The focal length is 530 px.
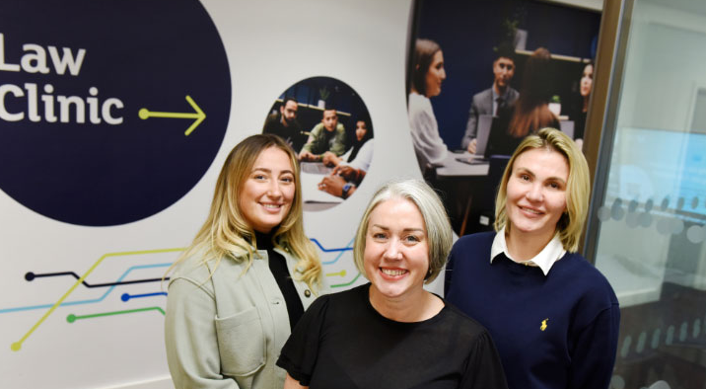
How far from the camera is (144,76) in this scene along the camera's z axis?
9.75 feet

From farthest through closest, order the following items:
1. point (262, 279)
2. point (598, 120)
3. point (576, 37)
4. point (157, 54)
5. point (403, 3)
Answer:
point (576, 37)
point (403, 3)
point (157, 54)
point (598, 120)
point (262, 279)

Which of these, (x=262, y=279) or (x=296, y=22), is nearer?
(x=262, y=279)

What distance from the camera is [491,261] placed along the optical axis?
5.35ft

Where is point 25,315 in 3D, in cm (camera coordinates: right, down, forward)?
(-177, 65, 280)

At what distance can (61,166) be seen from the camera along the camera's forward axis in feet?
9.16

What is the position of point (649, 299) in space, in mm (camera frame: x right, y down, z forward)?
(1285, 456, 2306)

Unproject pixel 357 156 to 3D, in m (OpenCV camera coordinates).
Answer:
(0.03, -0.27, 3.77)

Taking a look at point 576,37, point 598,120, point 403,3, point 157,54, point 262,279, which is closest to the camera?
point 262,279

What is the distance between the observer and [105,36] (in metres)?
2.84

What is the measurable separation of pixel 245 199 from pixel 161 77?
1758mm

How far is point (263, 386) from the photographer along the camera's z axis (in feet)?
5.09

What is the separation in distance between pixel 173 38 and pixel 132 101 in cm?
43

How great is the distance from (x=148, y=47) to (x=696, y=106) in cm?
270

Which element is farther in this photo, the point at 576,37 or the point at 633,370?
the point at 576,37

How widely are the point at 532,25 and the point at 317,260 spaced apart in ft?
11.1

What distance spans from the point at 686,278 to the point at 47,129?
308 centimetres

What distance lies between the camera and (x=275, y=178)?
160cm

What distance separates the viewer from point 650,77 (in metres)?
2.27

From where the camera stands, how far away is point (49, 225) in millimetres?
2802

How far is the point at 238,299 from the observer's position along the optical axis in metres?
1.50

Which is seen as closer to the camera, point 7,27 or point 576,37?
point 7,27

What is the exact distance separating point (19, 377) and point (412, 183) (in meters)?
2.68
